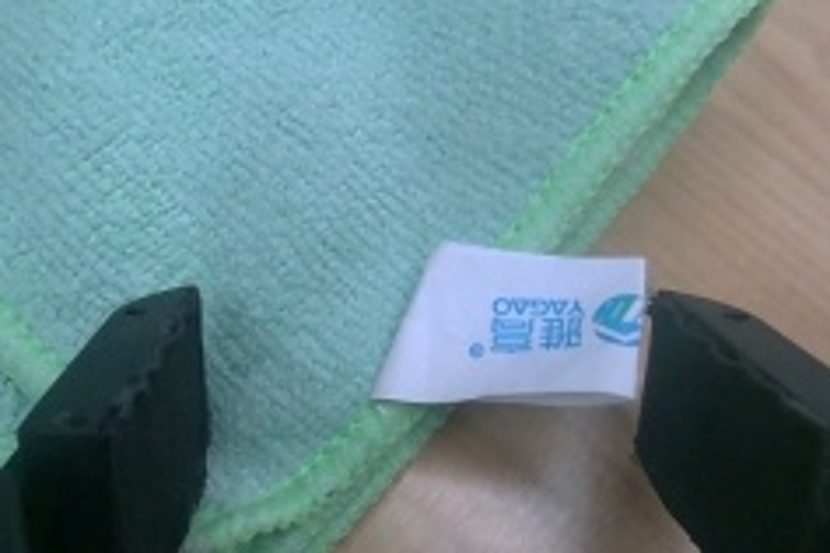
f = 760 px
Which way, up or down in the image, would the towel at (229, 89) have to slide to end up at the small white care label at (523, 327)? -> Down
Hey, quick question: would the small white care label at (523, 327) be too wide for the gripper if the fingers open to 0.8 centimeters? -> Yes
The towel at (229, 89) is where the small white care label at (523, 327) has to end up. Which way does it move, left or right? -> Left
